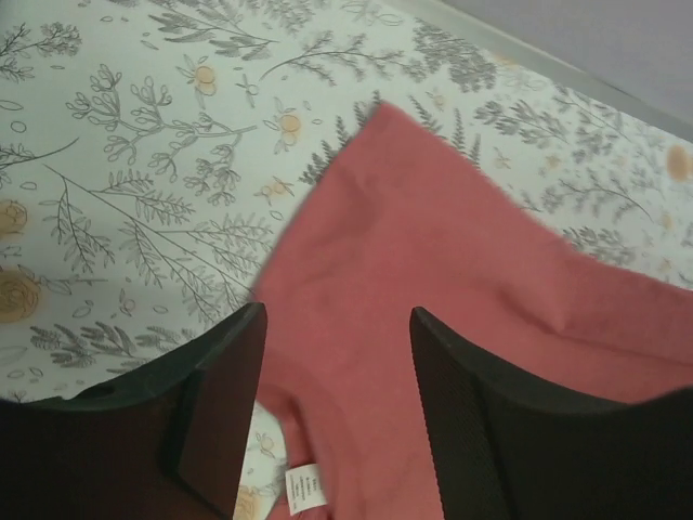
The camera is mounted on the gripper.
Please tell me the depth of the small white neck tag seen at [306, 488] as seen from the camera. Answer in a sentence.
The range from the camera to the small white neck tag seen at [306, 488] is 27.7 centimeters.

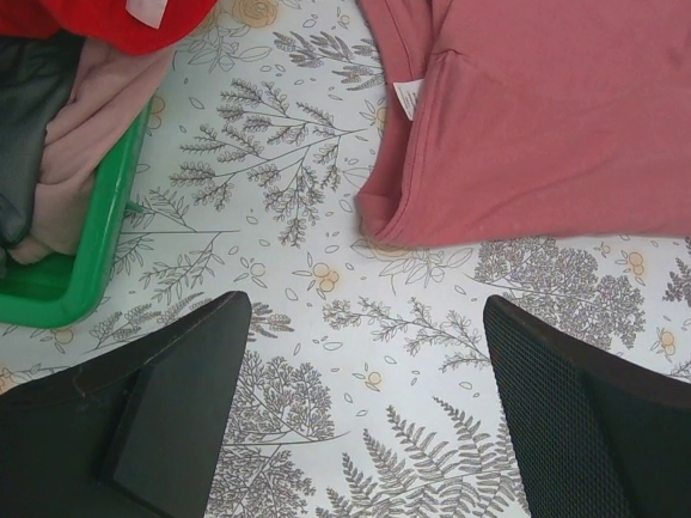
Please tell me the depth of the green bin seen at [84, 256] as seen from the camera. Answer in a sentence.
The range from the camera to the green bin seen at [84, 256] is 20.0 centimeters.

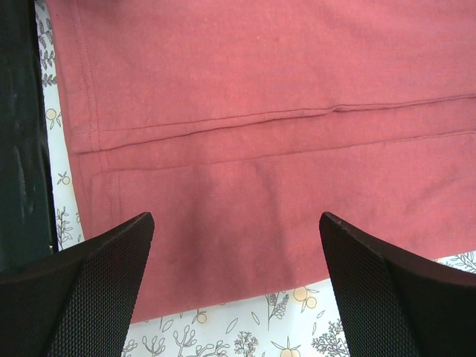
Please tell me the depth of the folded shirt seen at [260, 149] as seen from the camera. Answer in a sentence.
The range from the camera to the folded shirt seen at [260, 149] is 22.5 centimeters.

